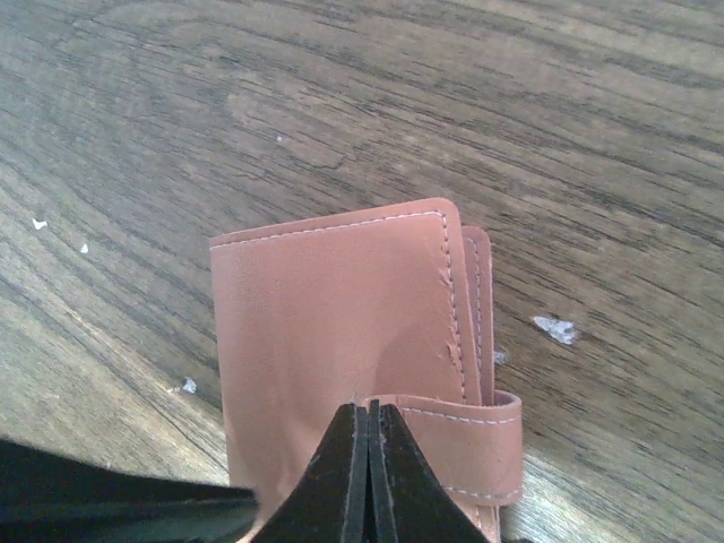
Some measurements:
Find the depth of the surface at (94, 460). (Unit: cm)
roughly 16.8 centimeters

Say the depth of the surface at (261, 126). (Unit: cm)
roughly 13.7 centimeters

Could you estimate how far the surface at (33, 17) is from the camera in cm?
roughly 17.4 centimeters

